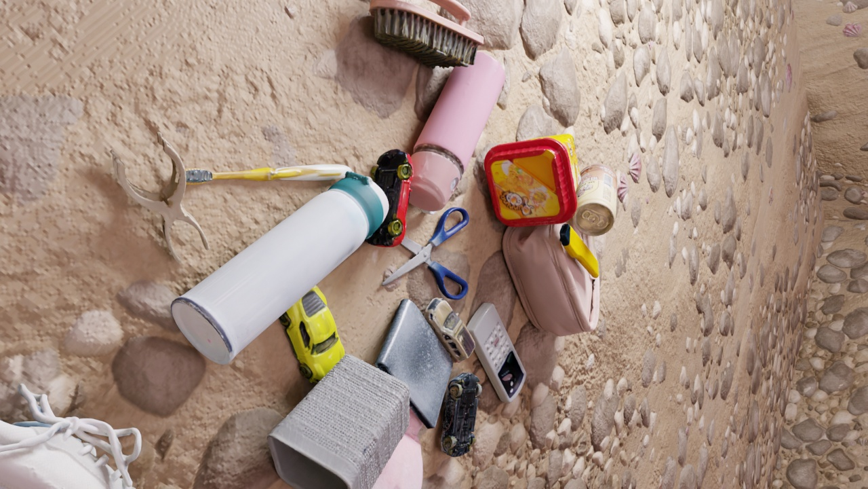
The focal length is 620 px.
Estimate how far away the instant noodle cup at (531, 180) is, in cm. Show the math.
Opposite edges: (485, 174), (579, 174)
True size across the view ≈ 12.7 cm
Size in pixels = 579 - 485 = 94 px
Depth = focal length × true size / size in pixels = 620 × 12.7 / 94 = 83.8 cm
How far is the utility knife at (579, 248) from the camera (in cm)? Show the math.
Opposite edges: (561, 226), (598, 277)
True size across the view ≈ 8.6 cm
Size in pixels = √((598 - 561)² + (277 - 226)²) = 63 px
Depth = focal length × true size / size in pixels = 620 × 8.6 / 63 = 84.6 cm
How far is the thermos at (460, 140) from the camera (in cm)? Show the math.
Opposite edges: (488, 53), (415, 207)
True size across the view ≈ 20.2 cm
Size in pixels = √((488 - 415)² + (207 - 53)²) = 170 px
Depth = focal length × true size / size in pixels = 620 × 20.2 / 170 = 73.7 cm
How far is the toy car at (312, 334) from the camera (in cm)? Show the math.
Opposite edges: (298, 300), (327, 373)
True size across the view ≈ 7.7 cm
Size in pixels = √((327 - 298)² + (373 - 300)²) = 79 px
Depth = focal length × true size / size in pixels = 620 × 7.7 / 79 = 60.4 cm
